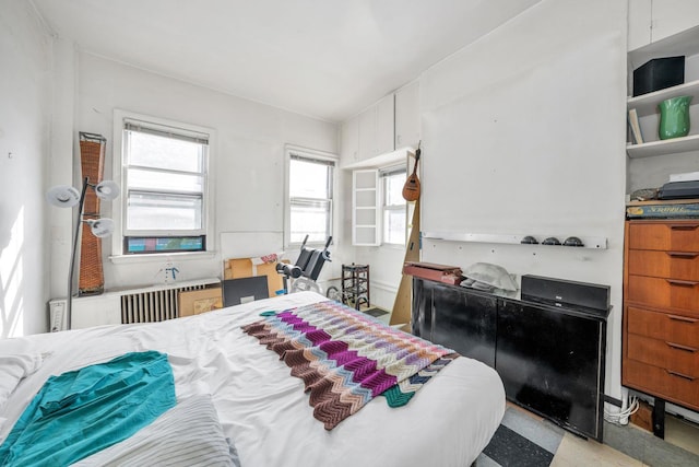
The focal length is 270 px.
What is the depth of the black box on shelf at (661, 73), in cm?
170.9
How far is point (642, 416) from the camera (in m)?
1.75
